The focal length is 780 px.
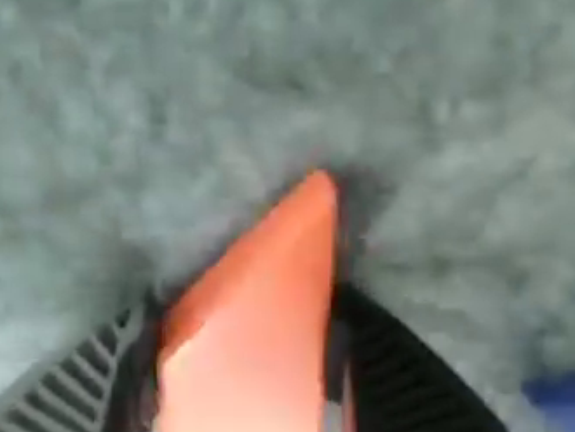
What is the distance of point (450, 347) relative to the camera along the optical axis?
0.13 m

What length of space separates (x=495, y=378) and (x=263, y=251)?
5.2 cm

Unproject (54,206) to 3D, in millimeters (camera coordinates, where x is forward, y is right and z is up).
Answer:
(102, -31, 1)

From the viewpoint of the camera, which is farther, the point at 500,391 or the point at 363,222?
the point at 500,391

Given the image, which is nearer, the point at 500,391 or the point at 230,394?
the point at 230,394

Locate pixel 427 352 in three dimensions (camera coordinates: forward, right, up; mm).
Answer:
(109, 19, -19)

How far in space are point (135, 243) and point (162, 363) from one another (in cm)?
1.7

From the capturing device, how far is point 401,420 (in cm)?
9.7

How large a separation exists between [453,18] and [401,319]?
0.05m

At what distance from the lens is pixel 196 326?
105 millimetres

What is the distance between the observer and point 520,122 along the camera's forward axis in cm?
10.7

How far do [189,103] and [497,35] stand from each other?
4.0cm

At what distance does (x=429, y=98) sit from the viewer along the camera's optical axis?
10.3cm

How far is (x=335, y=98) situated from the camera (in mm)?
101

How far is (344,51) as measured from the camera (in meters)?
0.10

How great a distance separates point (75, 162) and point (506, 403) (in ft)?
0.27

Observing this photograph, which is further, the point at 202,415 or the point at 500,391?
the point at 500,391

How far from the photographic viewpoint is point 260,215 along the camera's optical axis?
0.355ft

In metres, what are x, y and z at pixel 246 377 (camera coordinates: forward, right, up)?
(0.111, -0.006, -0.023)

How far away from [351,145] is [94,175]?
0.111ft

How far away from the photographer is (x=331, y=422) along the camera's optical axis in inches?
5.17
